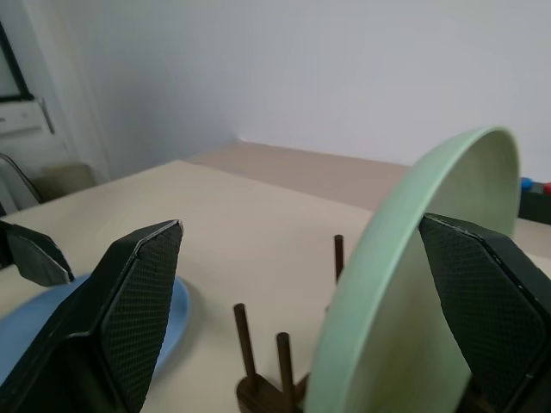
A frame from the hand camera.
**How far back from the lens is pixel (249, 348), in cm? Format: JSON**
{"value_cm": 21.1}

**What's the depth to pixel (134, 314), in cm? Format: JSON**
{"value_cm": 6.8}

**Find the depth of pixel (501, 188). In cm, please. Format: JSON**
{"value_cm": 16.4}

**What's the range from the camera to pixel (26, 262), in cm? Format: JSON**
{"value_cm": 18.4}

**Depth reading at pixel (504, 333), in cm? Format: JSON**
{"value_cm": 6.5}

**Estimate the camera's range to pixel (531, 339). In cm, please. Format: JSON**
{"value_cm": 5.9}

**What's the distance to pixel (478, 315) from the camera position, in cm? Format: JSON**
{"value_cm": 7.2}

